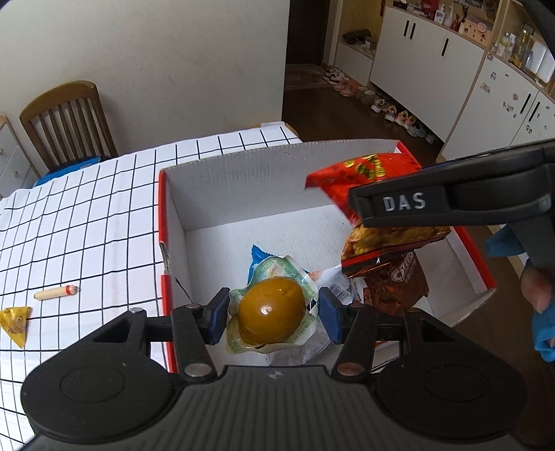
The camera sees the spot at 433,120 at a depth of 1.6 metres.
Between the spot at 124,239 and the spot at 398,237, the one closer to the camera is the spot at 398,237.
The estimated distance from the spot at 124,239 to the spot at 433,120 is 2.0 metres.
From the camera's viewpoint, the farther of the spot at 341,30 and the spot at 413,83 is the spot at 341,30.
Of the spot at 331,95 and the spot at 428,384, the more remote from the camera is the spot at 331,95.
The 3D distance between the spot at 341,30 and the spot at 413,83 comes to 1.2 metres.
From the spot at 331,95 to the spot at 398,237 it is 2.4 metres.
